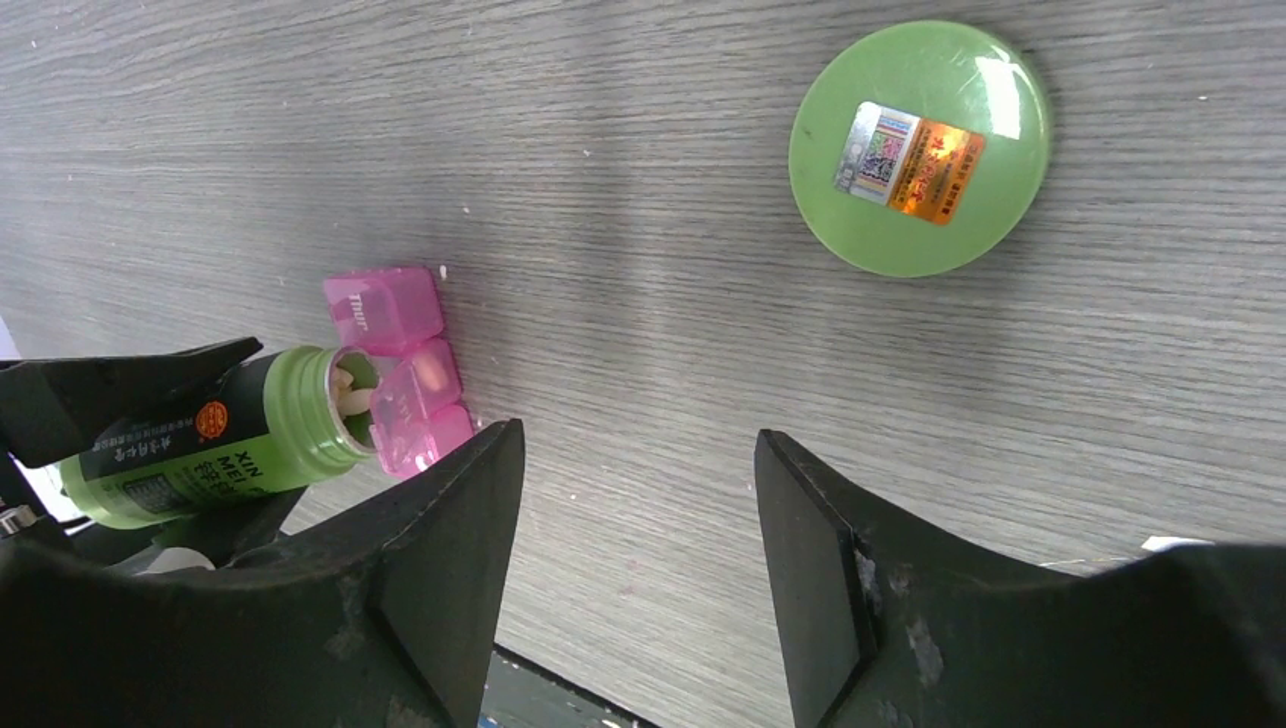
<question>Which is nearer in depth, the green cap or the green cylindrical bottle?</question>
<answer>Weighing the green cap against the green cylindrical bottle for camera distance, the nearer is the green cap.</answer>
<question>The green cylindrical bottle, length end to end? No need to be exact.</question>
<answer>The length of the green cylindrical bottle is about 10 centimetres.</answer>
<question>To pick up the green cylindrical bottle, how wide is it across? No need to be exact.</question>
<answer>A grasp on the green cylindrical bottle requires a jaw opening of about 4 centimetres.</answer>
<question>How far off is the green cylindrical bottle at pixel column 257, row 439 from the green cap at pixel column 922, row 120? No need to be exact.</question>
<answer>The 3D distance between the green cap at pixel column 922, row 120 and the green cylindrical bottle at pixel column 257, row 439 comes to 22 centimetres.</answer>
